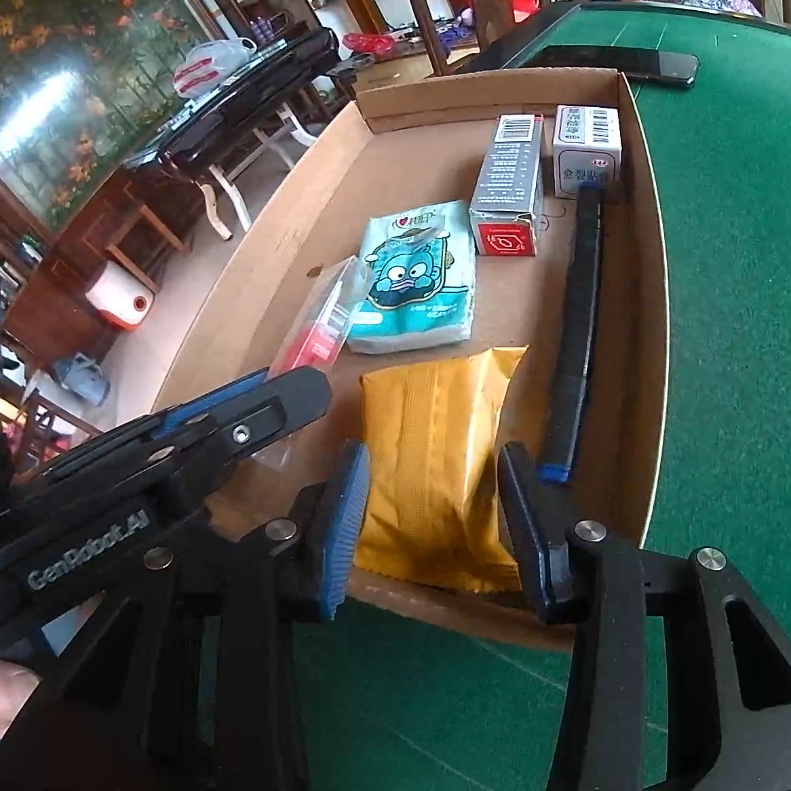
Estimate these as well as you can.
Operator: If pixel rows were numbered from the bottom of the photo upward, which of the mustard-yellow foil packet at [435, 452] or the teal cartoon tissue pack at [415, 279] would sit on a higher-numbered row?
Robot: the teal cartoon tissue pack
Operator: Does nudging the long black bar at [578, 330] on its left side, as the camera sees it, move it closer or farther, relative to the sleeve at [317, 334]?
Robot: farther
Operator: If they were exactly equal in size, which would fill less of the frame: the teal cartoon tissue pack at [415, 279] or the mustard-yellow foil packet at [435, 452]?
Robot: the teal cartoon tissue pack
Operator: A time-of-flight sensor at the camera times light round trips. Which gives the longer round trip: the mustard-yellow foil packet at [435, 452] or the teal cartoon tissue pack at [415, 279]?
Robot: the teal cartoon tissue pack
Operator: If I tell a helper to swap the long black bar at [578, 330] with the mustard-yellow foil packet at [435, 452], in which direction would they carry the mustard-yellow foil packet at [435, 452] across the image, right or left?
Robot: right
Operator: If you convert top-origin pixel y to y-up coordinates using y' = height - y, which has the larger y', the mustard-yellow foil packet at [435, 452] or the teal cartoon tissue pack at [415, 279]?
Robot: the teal cartoon tissue pack
